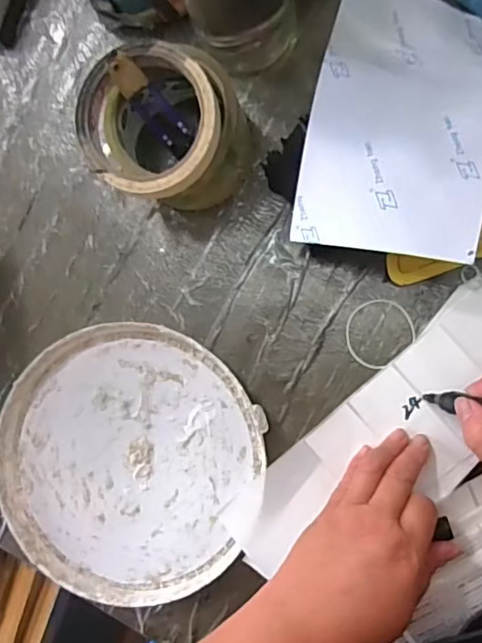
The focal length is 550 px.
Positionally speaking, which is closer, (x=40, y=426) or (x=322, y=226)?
(x=322, y=226)

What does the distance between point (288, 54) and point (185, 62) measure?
0.353 ft

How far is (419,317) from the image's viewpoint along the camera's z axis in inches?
16.02

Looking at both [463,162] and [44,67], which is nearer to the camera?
[463,162]

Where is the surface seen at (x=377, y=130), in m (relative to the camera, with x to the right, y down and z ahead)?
(0.088, -0.120, 0.364)

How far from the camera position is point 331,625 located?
0.294 meters

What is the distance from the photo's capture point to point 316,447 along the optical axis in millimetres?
395

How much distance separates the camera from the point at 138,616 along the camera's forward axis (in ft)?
1.401

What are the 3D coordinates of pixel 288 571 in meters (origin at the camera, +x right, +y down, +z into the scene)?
(0.029, 0.154, 0.325)

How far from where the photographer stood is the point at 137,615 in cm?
42.6

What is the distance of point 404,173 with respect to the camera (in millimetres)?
354

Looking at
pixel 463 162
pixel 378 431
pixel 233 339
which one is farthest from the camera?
pixel 233 339

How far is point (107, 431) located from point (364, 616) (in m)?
0.242

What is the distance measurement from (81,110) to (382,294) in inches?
9.48

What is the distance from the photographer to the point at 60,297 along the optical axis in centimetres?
45.9

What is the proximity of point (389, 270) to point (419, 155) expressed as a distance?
0.082 metres

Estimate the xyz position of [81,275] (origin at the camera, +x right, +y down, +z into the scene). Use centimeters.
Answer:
(-12.7, -3.5, 45.7)

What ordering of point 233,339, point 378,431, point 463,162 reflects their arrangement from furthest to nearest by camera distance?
point 233,339 → point 378,431 → point 463,162

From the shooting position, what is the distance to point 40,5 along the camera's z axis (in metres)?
0.472

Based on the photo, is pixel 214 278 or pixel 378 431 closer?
pixel 378 431

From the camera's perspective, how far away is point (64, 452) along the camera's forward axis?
445 millimetres

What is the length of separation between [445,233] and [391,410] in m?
0.128

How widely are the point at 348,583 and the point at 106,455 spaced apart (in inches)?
8.84
